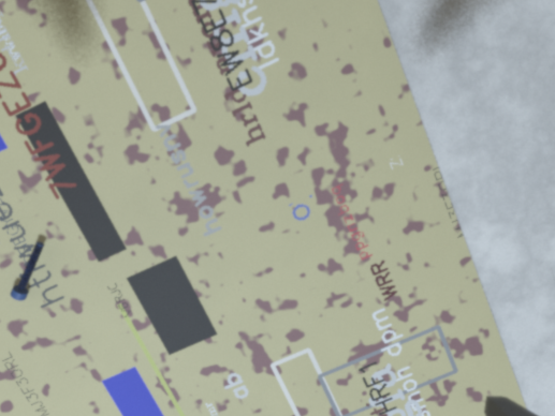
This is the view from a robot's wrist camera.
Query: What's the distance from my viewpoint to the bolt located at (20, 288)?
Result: Around 186 millimeters.
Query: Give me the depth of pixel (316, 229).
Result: 198 millimeters, roughly.
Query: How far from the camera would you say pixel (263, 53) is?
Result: Looks like 179 millimeters.
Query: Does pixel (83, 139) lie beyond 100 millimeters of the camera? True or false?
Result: true
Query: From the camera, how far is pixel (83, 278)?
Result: The depth is 192 millimeters.
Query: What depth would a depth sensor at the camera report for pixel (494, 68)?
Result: 191 millimeters, roughly.
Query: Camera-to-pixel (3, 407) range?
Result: Estimated at 203 millimeters.
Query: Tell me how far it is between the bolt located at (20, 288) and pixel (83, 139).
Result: About 58 millimeters apart.
